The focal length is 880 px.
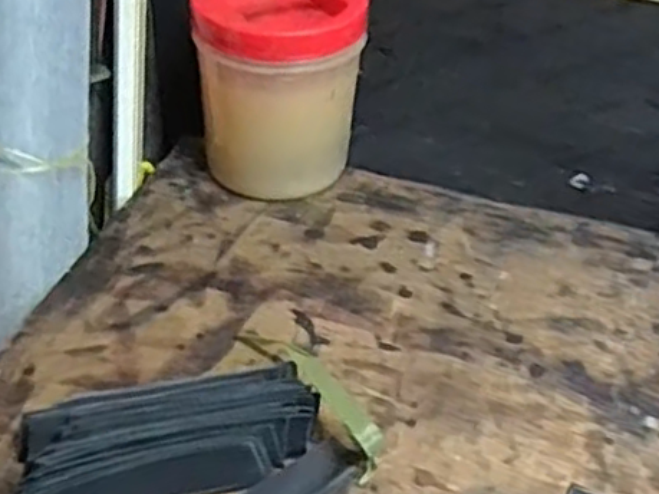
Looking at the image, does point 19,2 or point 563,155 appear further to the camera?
point 563,155

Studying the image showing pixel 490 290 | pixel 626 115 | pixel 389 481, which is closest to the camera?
pixel 389 481

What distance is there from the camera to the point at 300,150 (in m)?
0.631

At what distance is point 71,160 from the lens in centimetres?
55.0

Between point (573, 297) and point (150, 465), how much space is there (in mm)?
303

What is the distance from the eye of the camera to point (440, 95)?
2.271 ft

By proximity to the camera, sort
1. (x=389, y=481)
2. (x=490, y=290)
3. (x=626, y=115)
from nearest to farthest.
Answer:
(x=389, y=481)
(x=490, y=290)
(x=626, y=115)

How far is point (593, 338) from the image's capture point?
1.852ft

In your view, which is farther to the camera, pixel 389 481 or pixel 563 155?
pixel 563 155

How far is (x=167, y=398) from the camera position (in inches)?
18.89

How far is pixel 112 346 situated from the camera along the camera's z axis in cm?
53.1

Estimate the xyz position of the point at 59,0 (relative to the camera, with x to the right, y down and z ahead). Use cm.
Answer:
(-15.5, -14.1, 49.8)

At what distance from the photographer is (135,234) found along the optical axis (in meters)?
0.618

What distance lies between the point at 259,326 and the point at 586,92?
0.298 m

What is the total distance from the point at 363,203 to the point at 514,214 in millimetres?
112

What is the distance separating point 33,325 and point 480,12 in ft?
1.247

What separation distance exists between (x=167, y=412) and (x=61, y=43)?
0.734 feet

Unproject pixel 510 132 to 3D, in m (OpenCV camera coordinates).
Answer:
(0.139, -0.088, 0.688)

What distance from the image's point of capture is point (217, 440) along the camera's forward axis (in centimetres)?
45.1

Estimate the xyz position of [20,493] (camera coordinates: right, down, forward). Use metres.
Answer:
(-0.148, 0.118, 0.417)

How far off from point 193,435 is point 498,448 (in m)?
0.168

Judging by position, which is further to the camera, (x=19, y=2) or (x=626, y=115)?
(x=626, y=115)

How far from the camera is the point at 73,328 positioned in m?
0.540
